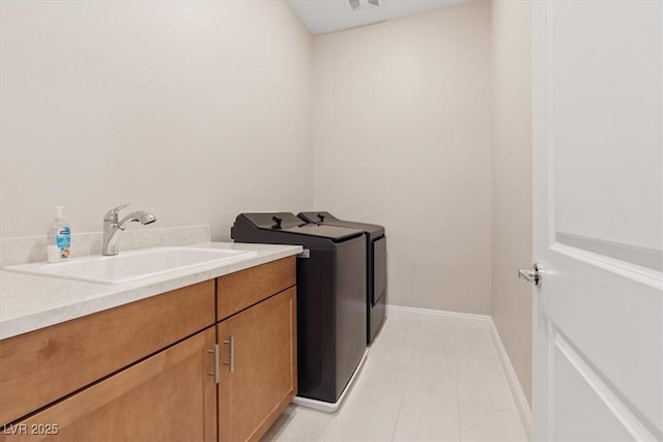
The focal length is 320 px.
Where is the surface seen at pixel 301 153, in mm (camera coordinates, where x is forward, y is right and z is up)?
(3133, -286, 653)

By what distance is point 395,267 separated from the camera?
123 inches

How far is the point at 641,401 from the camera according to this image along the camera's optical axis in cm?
46

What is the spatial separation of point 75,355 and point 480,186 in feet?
9.47

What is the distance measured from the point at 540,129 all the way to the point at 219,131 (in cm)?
176

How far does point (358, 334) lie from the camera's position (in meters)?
2.09

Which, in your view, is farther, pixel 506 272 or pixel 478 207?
pixel 478 207

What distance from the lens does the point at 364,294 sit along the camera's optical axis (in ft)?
7.48

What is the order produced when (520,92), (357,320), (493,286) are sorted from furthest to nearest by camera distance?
(493,286), (357,320), (520,92)

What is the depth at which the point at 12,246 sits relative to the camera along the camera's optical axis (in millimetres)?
1085

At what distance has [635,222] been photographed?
0.48 metres

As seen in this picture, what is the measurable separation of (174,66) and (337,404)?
1966 millimetres

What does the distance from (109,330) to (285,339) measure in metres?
0.89

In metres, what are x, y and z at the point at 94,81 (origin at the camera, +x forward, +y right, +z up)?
(1.34, -0.98, 0.58)

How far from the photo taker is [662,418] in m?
0.42

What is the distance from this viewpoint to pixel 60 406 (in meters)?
0.64

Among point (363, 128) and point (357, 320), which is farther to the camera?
point (363, 128)

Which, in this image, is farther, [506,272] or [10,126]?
[506,272]

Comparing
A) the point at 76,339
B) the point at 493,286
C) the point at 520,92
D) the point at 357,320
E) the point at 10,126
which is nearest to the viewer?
the point at 76,339

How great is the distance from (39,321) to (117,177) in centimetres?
102

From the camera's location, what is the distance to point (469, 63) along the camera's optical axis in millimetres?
2836

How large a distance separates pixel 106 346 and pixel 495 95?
2851mm

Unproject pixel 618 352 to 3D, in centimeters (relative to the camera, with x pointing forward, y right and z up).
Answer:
(51, 46, -21)
